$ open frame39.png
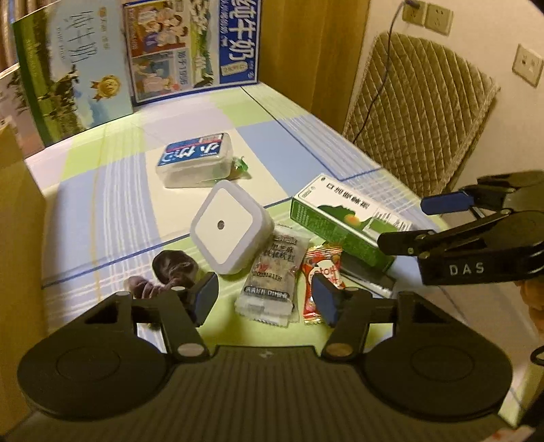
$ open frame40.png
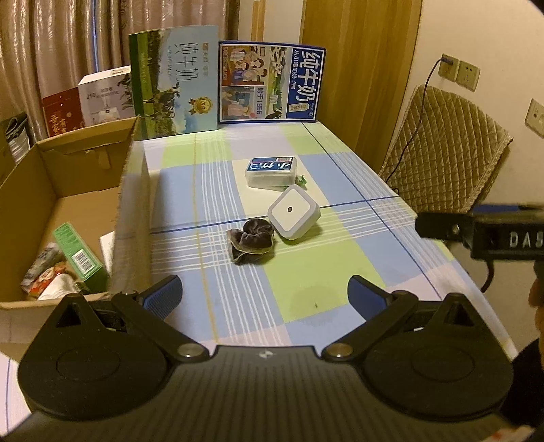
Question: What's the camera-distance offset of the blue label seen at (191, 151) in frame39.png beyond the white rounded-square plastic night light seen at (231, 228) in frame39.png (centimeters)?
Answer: Around 6.9cm, I think.

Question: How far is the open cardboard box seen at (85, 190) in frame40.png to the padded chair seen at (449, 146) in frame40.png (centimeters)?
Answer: ~100.7cm

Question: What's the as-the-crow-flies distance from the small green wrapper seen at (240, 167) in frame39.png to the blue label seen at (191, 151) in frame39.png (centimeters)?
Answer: Close to 6.1cm.

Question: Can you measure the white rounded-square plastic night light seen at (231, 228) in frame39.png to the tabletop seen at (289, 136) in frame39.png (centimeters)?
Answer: About 23.2cm apart.

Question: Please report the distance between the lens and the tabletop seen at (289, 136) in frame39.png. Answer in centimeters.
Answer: Estimated at 38.0cm.

